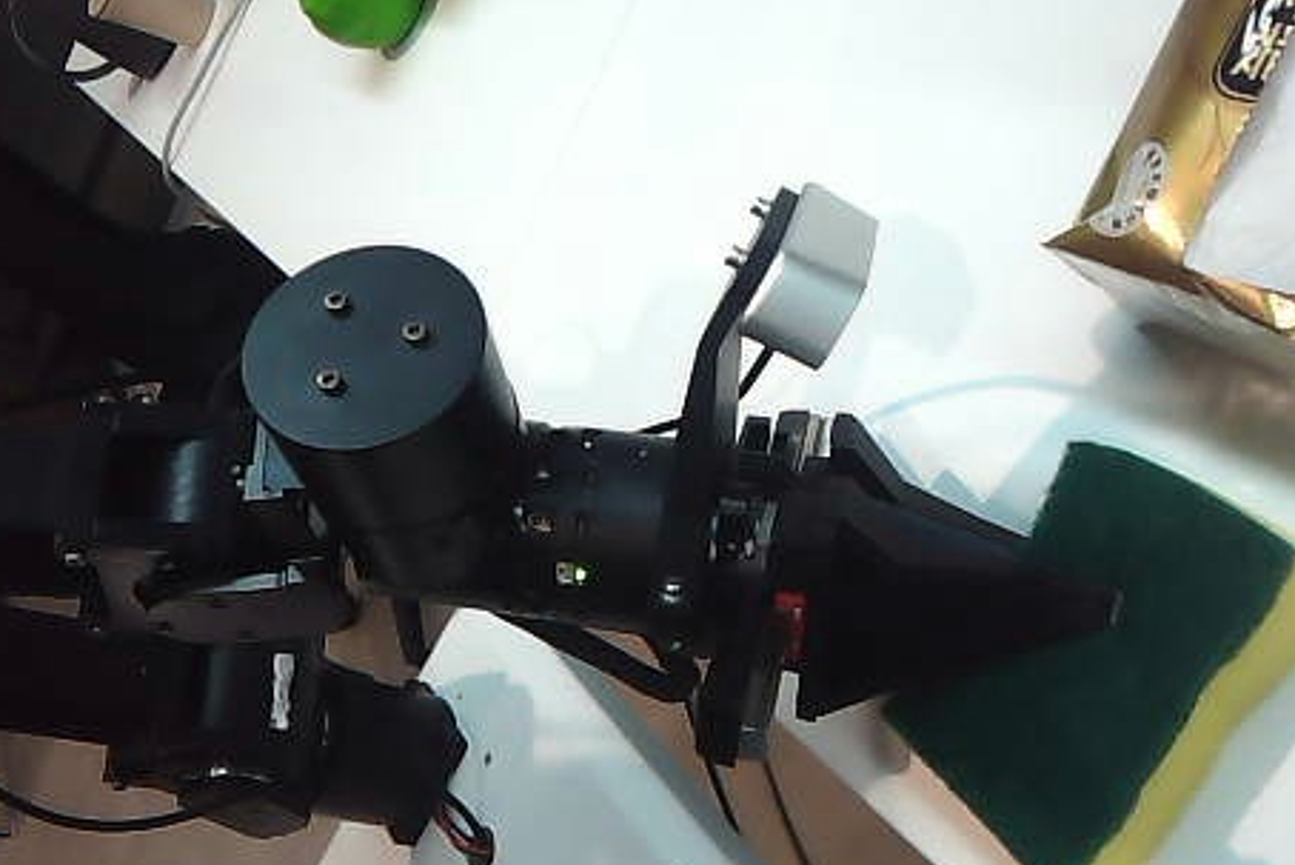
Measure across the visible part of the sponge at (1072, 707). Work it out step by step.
True span ≈ 10.1 cm
Edge pixels: (986, 826), (1223, 501)
Span in the image = √((1223 - 986)² + (826 - 501)²) = 402 px
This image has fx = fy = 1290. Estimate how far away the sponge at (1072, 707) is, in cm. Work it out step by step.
Depth = focal length · true span / span in the image = 1290 · 10.1 / 402 = 32.4 cm
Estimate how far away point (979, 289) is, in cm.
42.4
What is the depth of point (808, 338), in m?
0.302
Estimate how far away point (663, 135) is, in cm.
59.7
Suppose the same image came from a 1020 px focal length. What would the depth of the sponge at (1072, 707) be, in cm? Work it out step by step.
Depth = focal length · true span / span in the image = 1020 · 10.1 / 402 = 25.6 cm
